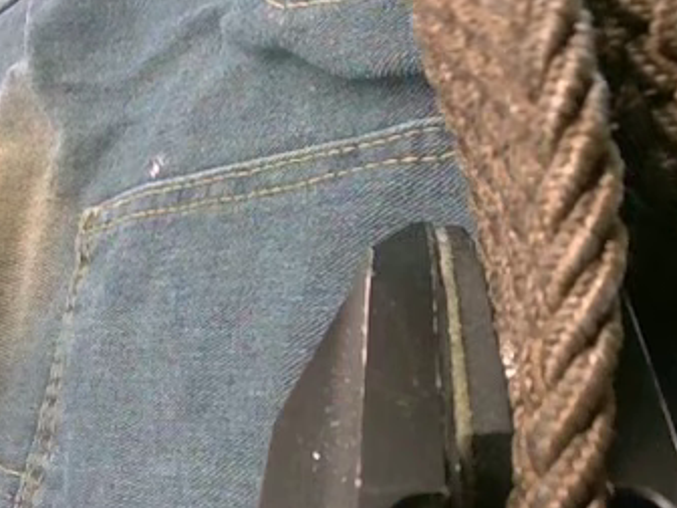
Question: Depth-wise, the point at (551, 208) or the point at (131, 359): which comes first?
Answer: The point at (551, 208).

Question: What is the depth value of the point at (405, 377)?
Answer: 62 mm.

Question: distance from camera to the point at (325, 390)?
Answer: 66 mm.

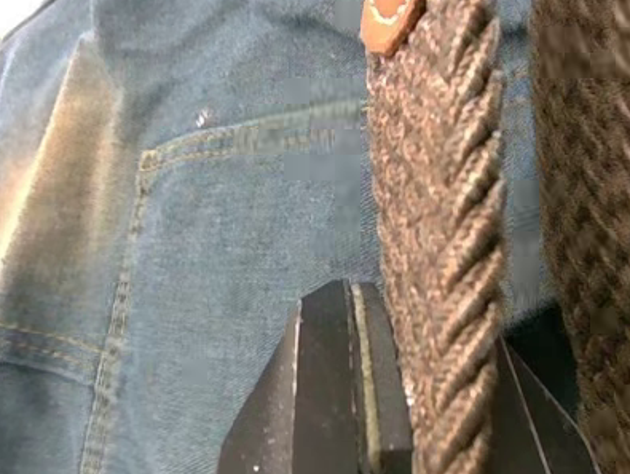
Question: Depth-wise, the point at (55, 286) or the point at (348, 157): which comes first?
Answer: The point at (348, 157).

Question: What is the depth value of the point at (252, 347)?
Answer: 188 mm.

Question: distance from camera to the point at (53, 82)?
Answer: 336 mm.

